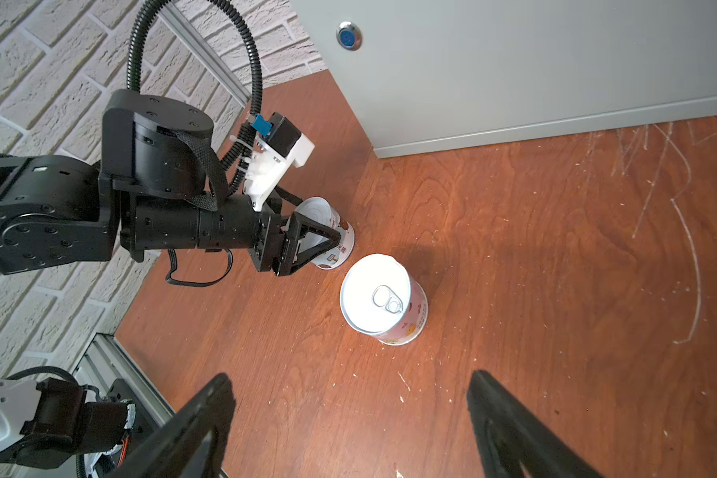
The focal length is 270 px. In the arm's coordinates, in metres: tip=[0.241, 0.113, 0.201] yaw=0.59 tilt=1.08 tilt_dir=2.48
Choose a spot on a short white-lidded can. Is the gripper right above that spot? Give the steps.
Short white-lidded can: at (382, 297)
Going straight down, the gripper lands at: (456, 392)
Error right in the picture ≈ -0.043 m
Error up in the picture ≈ 0.074 m
Picture right, in the arm's axes = (cos(yaw), sin(yaw)) = (cos(0.59), sin(0.59)) = (0.831, 0.556)
Picture up, in the arm's axes = (-sin(yaw), cos(yaw)) = (-0.556, 0.831)
Move = error right × picture right + error up × picture up = -0.043 × (0.831, 0.556) + 0.074 × (-0.556, 0.831) = (-0.077, 0.038) m
New position = tip + move = (0.241, 0.113) + (-0.077, 0.038) = (0.164, 0.151) m
Length of the move = √((-0.077)² + 0.038²) = 0.086 m
Lined up (within 0.02 m)? 0.086 ≥ 0.02, so no
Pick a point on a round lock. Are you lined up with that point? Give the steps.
Round lock: at (347, 34)
Going straight down, the gripper lands at: (456, 392)
Error right in the picture ≈ -0.014 m
Error up in the picture ≈ 0.292 m
Picture right, in the arm's axes = (cos(yaw), sin(yaw)) = (cos(0.59), sin(0.59)) = (0.831, 0.556)
Picture up, in the arm's axes = (-sin(yaw), cos(yaw)) = (-0.556, 0.831)
Move = error right × picture right + error up × picture up = -0.014 × (0.831, 0.556) + 0.292 × (-0.556, 0.831) = (-0.174, 0.235) m
New position = tip + move = (0.241, 0.113) + (-0.174, 0.235) = (0.067, 0.348) m
Length of the move = √((-0.174)² + 0.235²) = 0.292 m
Lined up (within 0.02 m)? 0.292 ≥ 0.02, so no
